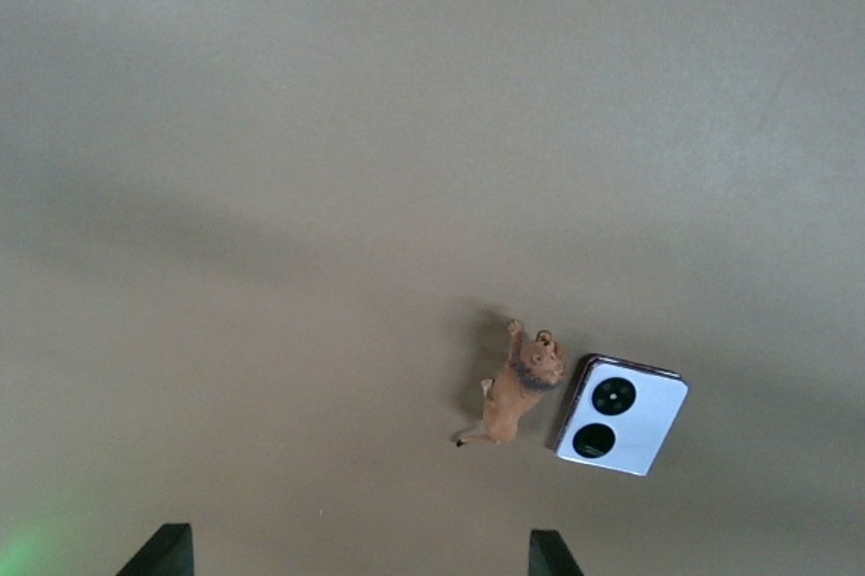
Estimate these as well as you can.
> Camera's-eye view: which sideways move, left or right, would risk hitting the phone?
1. left
2. right
2
> Scanning the camera image from right to left, does the phone show up earlier than the gripper?
1. yes
2. no
1
